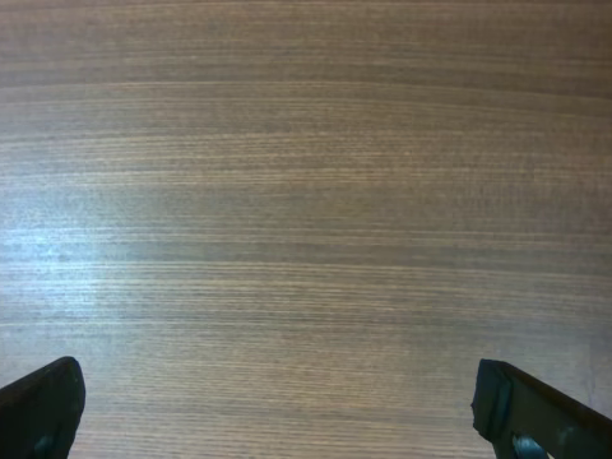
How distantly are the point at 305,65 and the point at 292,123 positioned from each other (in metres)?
0.045

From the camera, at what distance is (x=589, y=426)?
0.218 feet

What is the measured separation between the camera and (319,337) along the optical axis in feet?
0.900

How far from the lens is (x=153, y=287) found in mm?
281

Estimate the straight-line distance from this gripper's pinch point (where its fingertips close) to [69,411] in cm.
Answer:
4.7

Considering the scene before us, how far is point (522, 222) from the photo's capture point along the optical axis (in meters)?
0.284

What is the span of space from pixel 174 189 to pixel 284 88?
0.109m

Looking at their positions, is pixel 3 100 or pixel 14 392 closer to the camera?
pixel 14 392

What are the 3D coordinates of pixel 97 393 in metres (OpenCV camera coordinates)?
(-0.141, 0.111, 0.271)

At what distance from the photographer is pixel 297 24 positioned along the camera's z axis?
30.9 cm

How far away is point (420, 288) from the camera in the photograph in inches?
10.95

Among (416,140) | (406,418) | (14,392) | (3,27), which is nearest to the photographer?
(14,392)

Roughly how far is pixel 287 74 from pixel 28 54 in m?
0.205

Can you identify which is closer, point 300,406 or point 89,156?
point 300,406

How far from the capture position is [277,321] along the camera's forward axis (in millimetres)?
276

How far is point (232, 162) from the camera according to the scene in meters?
0.294

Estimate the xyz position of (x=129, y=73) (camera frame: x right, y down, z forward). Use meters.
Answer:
(-0.134, -0.119, 0.306)

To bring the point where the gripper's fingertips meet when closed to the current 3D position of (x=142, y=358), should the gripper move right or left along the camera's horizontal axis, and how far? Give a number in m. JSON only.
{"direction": "left", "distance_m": 0.106}

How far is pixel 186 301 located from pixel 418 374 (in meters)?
0.161

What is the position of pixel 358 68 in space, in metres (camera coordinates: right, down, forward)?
(0.038, -0.118, 0.303)

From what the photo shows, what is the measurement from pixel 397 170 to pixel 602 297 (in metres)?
0.155

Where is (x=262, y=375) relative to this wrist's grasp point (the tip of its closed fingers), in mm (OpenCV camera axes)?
(-24, 61, 176)

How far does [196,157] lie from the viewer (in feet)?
0.967

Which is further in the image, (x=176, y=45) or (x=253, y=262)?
(x=176, y=45)

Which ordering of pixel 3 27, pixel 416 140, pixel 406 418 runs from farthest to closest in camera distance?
pixel 3 27 → pixel 416 140 → pixel 406 418

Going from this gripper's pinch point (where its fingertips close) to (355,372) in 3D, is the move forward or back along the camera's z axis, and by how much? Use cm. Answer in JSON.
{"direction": "forward", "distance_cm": 17.6}

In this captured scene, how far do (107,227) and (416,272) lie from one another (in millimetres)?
217
